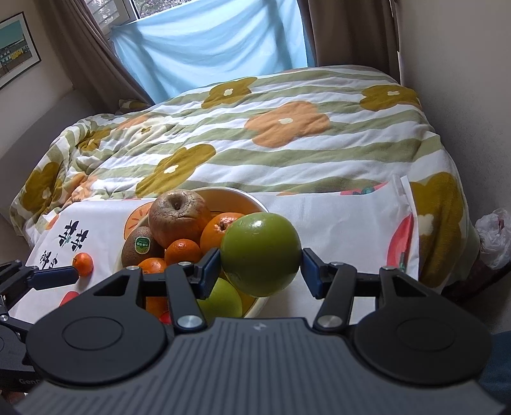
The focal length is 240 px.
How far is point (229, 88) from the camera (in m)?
1.09
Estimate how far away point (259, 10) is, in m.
1.08
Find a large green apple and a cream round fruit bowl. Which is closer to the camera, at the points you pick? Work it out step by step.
Large green apple: pixel (261, 247), depth: about 12.1 cm
Cream round fruit bowl: pixel (220, 199), depth: about 28.6 cm
Compare the depths: 12.1 < 28.6
Closer: large green apple
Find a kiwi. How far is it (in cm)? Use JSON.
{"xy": [141, 247], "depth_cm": 24.2}
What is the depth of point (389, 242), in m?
0.20
